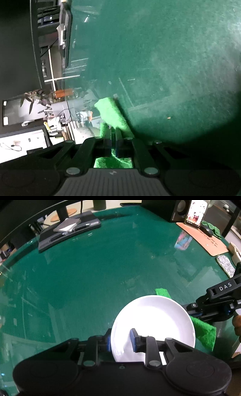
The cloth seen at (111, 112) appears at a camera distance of 6 inches.
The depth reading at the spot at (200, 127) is 3 inches.
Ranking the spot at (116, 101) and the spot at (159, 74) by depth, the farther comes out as the spot at (116, 101).
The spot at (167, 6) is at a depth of 3 inches.
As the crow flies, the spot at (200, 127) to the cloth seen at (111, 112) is 4 inches.
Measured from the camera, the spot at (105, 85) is 8 inches away.
